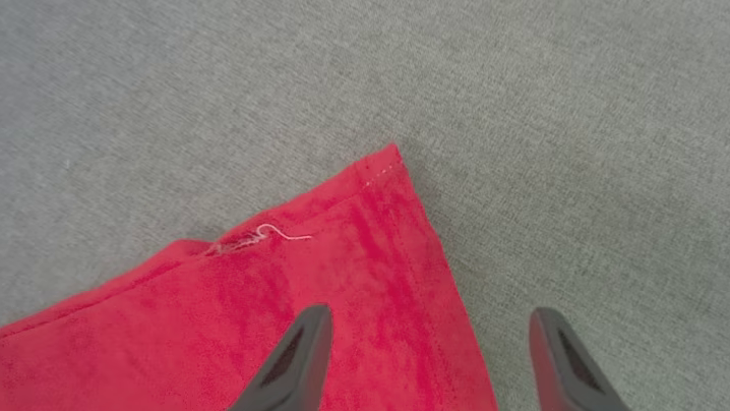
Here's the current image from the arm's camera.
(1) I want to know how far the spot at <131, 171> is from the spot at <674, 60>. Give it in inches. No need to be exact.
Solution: About 9in.
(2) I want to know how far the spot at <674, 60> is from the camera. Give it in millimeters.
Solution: Maybe 191mm.
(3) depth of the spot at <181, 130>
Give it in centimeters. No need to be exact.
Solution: The depth is 22cm.
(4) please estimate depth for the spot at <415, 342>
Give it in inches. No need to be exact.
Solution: Looks like 7in.
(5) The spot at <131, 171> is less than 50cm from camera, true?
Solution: yep
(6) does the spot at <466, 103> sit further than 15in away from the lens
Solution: nope
